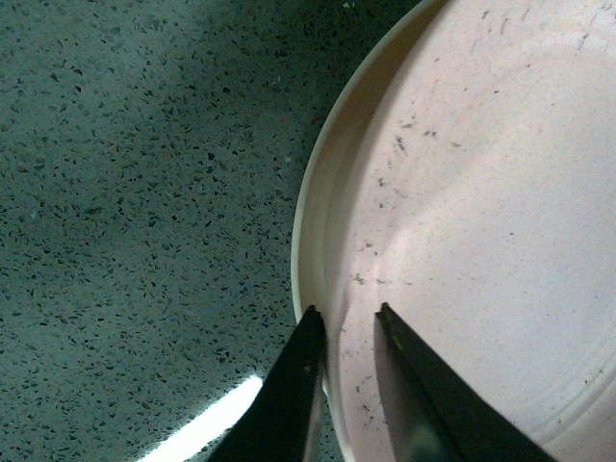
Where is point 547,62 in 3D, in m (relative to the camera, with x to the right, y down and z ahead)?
(0.077, -0.056, 0.122)

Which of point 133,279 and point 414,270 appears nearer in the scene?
point 414,270

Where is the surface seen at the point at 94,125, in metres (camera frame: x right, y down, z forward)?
(-0.080, -0.042, 0.143)

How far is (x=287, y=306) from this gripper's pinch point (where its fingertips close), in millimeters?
68

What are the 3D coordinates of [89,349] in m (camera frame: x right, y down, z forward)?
(-0.091, 0.047, 0.158)

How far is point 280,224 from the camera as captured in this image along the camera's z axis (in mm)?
160

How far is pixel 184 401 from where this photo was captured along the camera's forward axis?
0.169 metres

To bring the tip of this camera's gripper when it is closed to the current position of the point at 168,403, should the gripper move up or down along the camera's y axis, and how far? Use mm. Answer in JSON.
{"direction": "down", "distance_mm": 52}

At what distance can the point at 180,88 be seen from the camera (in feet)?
0.474

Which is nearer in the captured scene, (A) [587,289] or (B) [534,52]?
(B) [534,52]

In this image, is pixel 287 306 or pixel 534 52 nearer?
pixel 534 52

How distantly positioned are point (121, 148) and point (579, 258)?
183 mm

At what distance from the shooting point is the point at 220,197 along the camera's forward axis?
154 millimetres

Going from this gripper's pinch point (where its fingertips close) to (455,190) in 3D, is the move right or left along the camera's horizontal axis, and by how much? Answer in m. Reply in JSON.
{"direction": "right", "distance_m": 0.040}

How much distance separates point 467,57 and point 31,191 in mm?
157

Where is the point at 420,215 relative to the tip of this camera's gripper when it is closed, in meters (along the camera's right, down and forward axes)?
(0.027, -0.028, 0.020)

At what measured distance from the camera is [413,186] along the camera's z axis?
0.382ft

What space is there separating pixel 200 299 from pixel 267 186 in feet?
0.181

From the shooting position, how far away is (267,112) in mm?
150

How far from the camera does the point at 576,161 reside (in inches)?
5.42

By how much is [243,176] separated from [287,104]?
0.033 m

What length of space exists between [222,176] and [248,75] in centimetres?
4.0

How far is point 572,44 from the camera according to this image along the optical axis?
0.123 meters

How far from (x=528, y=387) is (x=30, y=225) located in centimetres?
21.3

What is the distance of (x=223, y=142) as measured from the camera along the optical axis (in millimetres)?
150
